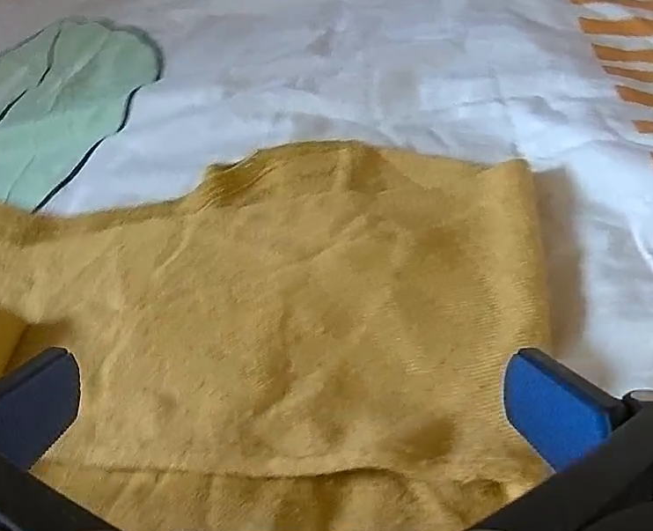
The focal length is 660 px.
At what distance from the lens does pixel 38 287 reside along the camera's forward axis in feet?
0.867

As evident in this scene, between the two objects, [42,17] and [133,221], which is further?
[42,17]

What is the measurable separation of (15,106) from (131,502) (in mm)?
305

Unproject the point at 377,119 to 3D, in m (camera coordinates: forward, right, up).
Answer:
(0.314, 0.025, 0.071)

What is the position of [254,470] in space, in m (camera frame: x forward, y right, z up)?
(0.194, -0.021, -0.063)

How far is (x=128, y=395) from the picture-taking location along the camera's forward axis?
0.719ft

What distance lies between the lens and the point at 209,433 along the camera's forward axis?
0.671ft

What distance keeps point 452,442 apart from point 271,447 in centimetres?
5.5

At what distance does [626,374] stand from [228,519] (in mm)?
135

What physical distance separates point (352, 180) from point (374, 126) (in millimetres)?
43

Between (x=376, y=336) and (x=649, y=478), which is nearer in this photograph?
(x=649, y=478)

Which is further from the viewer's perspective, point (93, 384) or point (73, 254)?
point (73, 254)

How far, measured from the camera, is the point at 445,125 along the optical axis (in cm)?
30.4

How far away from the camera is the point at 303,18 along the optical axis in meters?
0.398

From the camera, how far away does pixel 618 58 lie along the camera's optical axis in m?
0.328

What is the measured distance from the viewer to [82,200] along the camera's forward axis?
0.315 meters

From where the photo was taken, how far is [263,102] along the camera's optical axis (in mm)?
335

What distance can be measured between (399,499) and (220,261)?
118mm

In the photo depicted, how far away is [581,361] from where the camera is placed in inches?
8.17

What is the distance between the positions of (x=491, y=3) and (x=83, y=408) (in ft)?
1.054

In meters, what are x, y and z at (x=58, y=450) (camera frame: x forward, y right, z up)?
(0.209, -0.092, -0.066)

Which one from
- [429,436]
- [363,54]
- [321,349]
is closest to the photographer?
[429,436]

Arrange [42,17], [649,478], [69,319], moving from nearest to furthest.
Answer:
[649,478] → [69,319] → [42,17]
